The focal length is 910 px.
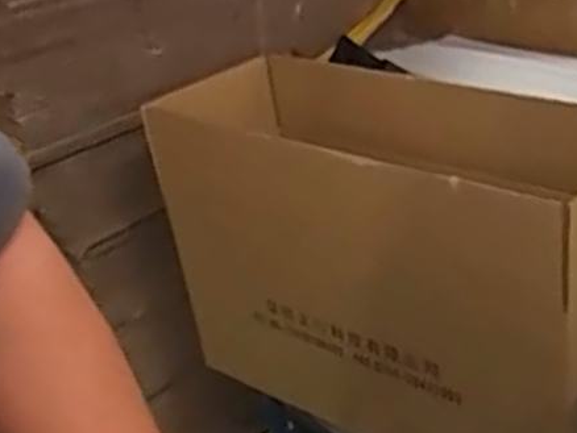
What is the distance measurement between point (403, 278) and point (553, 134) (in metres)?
0.311

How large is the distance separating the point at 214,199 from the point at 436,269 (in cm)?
46.5

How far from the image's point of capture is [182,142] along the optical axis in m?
1.558

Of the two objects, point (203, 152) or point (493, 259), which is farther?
point (203, 152)

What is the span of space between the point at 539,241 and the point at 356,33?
1038 mm

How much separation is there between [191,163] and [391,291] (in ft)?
1.441

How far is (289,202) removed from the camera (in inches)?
56.78

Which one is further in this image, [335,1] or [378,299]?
[335,1]

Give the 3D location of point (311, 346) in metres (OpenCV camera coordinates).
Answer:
(0.041, 0.222, 1.541)

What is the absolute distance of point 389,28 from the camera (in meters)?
2.274

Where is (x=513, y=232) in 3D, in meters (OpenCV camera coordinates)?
(0.288, 0.020, 1.139)

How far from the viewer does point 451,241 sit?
122.8cm

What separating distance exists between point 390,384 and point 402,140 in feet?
1.382

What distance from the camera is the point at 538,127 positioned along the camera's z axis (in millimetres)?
1354

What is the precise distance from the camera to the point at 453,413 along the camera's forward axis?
1346 mm

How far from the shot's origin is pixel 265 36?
74.61 inches

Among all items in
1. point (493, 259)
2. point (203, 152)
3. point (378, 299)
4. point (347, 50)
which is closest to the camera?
point (493, 259)

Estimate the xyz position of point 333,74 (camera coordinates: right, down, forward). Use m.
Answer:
(0.086, -0.261, 1.680)

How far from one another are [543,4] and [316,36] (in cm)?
49.1

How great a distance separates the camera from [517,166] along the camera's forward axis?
134.6 centimetres

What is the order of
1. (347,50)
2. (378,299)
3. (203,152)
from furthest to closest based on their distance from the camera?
(347,50)
(203,152)
(378,299)

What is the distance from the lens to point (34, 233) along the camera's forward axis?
466 mm
